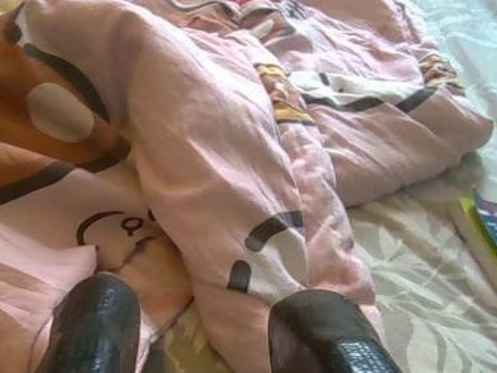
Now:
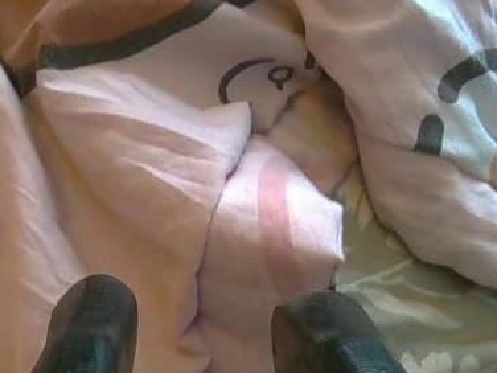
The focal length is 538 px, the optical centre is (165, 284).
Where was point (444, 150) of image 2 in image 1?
[251, 288]
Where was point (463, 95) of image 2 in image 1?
[268, 246]
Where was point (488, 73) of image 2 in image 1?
[288, 229]
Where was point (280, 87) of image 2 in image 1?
[131, 234]
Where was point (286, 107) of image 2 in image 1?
[136, 250]
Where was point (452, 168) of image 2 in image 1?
[259, 303]
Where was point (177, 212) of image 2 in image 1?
[10, 335]
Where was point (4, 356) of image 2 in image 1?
out of view
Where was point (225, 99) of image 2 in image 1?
[81, 242]
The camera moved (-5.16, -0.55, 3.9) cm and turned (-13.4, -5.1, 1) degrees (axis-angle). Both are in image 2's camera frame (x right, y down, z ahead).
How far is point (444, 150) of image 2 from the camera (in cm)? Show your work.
Match in image 1: (251, 288)
Lens distortion: small
With the camera's turn undone = (251, 288) rotated by (13.4, 5.1, -1) degrees = (303, 157)
Shift in x = 303 − 444 = -141 px
Pixels from centre = 303 − 165 = 138 px
Depth = (focal length × move right − pixels from centre × move ahead) ÷ shift = (538 × (-5.16) − 138 × 3.9) ÷ (-141) = (-2776.08 − 538.2) ÷ (-141) = -3314.28 ÷ (-141) = 23.5 cm
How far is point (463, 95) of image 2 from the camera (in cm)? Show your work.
Match in image 1: (268, 246)
Lens distortion: small
With the camera's turn undone = (268, 246) rotated by (13.4, 5.1, -1) degrees = (323, 110)
Shift in x = 323 − 463 = -140 px
Pixels from centre = 323 − 165 = 158 px
Depth = (focal length × move right − pixels from centre × move ahead) ÷ shift = (538 × (-5.16) − 158 × 3.9) ÷ (-140) = (-2776.08 − 616.2) ÷ (-140) = -3392.28 ÷ (-140) = 24.2 cm
